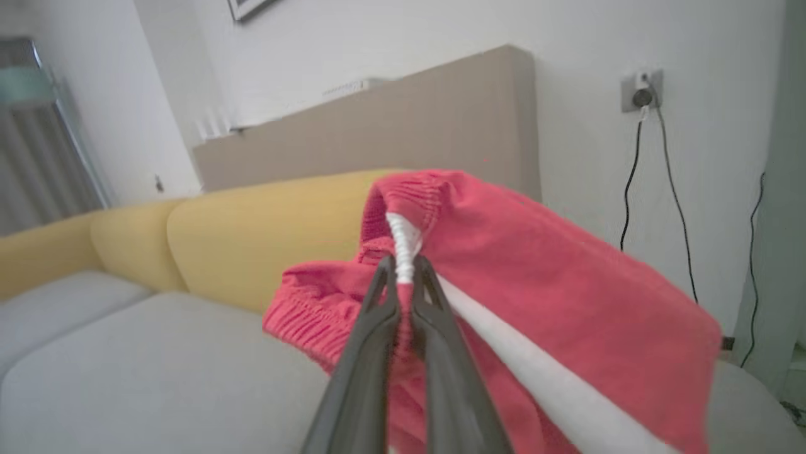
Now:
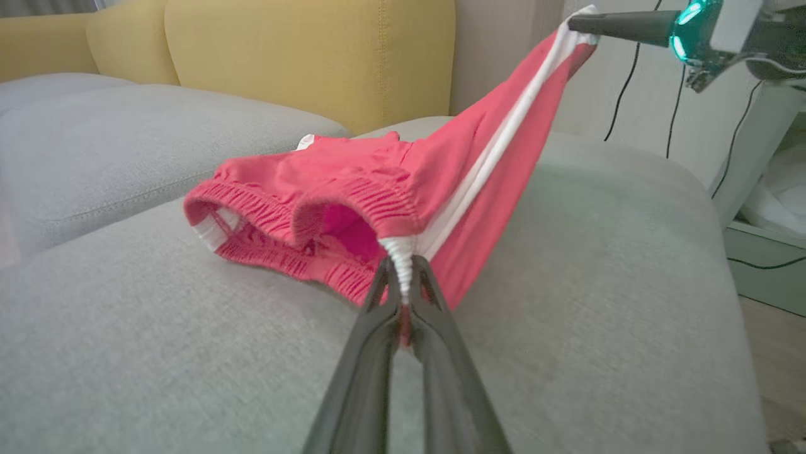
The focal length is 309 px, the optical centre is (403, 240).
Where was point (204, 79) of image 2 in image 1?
[211, 286]
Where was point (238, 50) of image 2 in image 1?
[243, 270]
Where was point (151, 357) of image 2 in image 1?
out of view
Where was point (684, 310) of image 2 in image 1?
out of view
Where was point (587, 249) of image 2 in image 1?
out of view
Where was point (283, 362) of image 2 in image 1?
out of view
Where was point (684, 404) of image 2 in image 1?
out of view
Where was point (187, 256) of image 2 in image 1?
out of view
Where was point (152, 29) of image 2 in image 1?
[157, 244]
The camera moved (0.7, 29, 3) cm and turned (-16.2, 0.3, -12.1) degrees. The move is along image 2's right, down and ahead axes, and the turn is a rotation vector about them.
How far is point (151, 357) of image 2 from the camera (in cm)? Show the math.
Match in image 1: out of view, so can't triangulate
Depth by eye ≈ 14.3 cm
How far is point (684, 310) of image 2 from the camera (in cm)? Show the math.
Match in image 1: out of view, so can't triangulate
Depth by eye ≈ 18.9 cm
